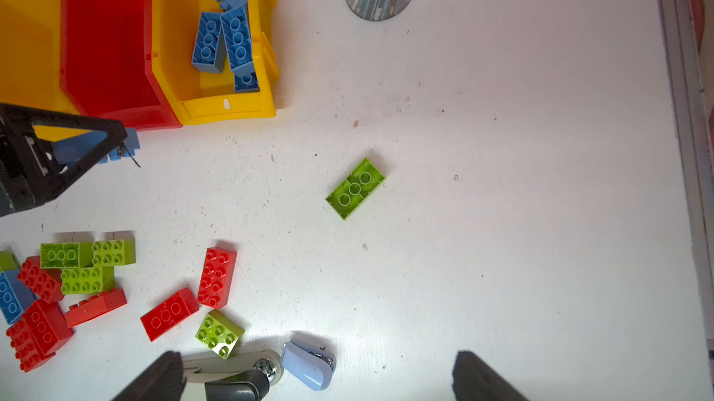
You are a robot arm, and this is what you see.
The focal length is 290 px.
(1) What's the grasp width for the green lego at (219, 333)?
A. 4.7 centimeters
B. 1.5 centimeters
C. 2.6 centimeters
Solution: A
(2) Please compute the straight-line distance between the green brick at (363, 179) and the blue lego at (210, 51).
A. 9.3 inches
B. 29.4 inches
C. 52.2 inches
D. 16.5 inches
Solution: A
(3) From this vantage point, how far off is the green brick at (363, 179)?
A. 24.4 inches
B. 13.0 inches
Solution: B
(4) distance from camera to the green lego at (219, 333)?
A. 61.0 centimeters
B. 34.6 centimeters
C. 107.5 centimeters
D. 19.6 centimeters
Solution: B
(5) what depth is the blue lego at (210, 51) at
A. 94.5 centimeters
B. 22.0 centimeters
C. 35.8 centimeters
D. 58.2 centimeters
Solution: C
